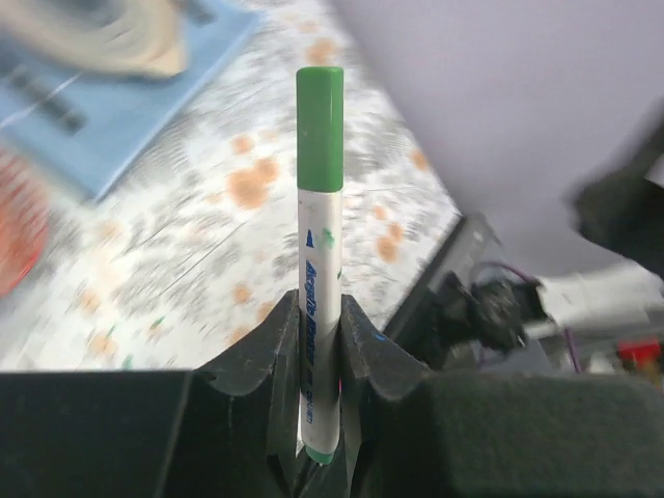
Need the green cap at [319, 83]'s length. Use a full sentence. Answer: In real life, the green cap at [319, 83] is about 0.030 m long.
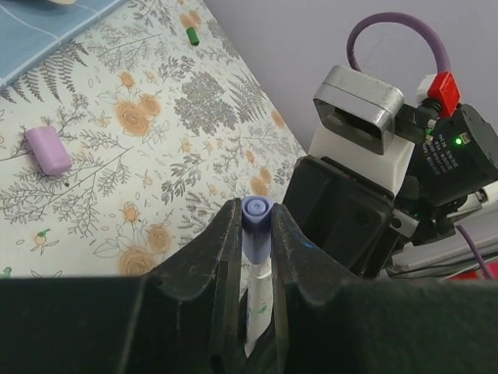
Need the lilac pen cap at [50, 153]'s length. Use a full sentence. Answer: In real life, the lilac pen cap at [50, 153] is about 0.041 m long.
